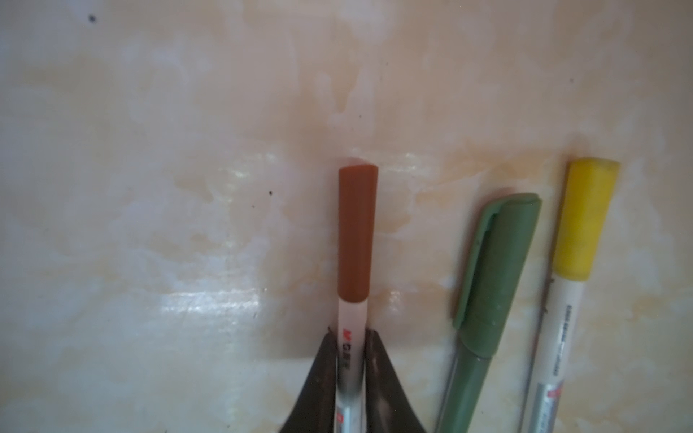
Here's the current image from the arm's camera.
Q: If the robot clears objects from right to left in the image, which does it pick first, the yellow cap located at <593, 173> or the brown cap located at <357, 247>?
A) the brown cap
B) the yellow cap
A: B) the yellow cap
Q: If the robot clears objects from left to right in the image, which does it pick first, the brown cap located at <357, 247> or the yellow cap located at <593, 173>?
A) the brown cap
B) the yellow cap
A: A) the brown cap
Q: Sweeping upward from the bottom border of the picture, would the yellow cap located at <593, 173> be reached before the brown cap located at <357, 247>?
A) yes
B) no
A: B) no
